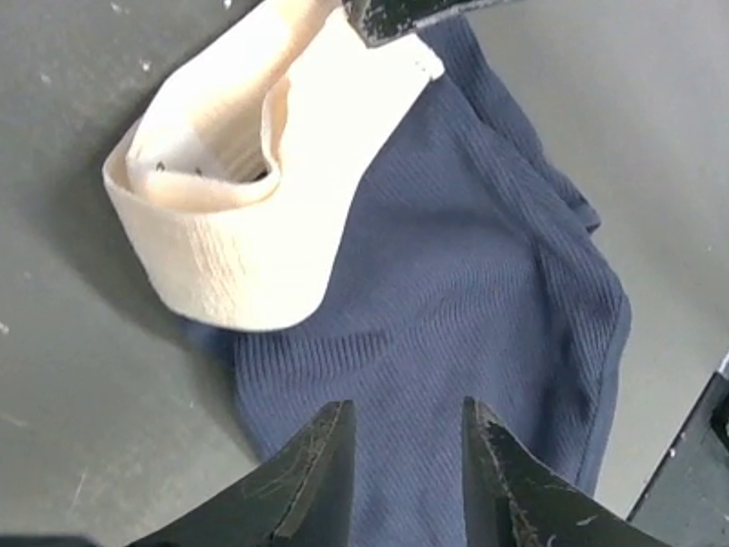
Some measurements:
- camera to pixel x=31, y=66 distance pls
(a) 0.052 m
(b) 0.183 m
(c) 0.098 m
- b
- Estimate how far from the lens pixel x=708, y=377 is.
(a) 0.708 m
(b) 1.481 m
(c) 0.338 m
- c
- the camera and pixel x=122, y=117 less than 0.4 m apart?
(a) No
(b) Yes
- b
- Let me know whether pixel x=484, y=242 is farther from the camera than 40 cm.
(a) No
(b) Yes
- a
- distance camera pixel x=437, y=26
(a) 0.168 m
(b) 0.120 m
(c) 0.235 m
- c
